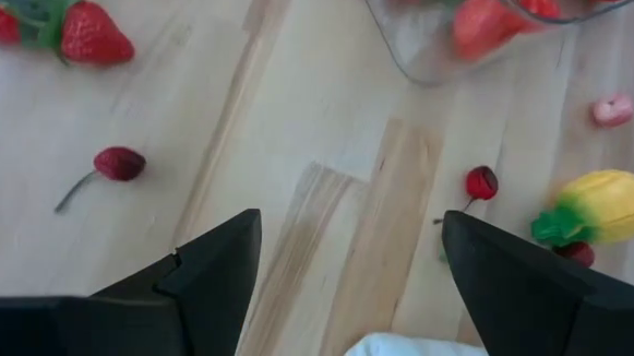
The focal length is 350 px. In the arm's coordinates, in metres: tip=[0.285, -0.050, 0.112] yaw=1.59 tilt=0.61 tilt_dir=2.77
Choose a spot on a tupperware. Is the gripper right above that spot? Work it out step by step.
Tupperware: at (427, 38)
Going straight down, the gripper lands at: (291, 232)
Error right in the image ≈ 0.096 m
Error up in the image ≈ 0.137 m
Image right, in the arm's axes = (cos(yaw), sin(yaw)) = (cos(1.59), sin(1.59)) = (-0.019, 1.000)
Image up, in the arm's axes = (-sin(yaw), cos(yaw)) = (-1.000, -0.019)
Move = error right × image right + error up × image up = 0.096 × (-0.019, 1.000) + 0.137 × (-1.000, -0.019) = (-0.139, 0.093) m
Goal = tip + move = (0.285, -0.050) + (-0.139, 0.093) = (0.146, 0.043) m
Length of the move = √((-0.139)² + 0.093²) = 0.167 m
Lined up (within 0.02 m)? 0.167 ≥ 0.02, so no
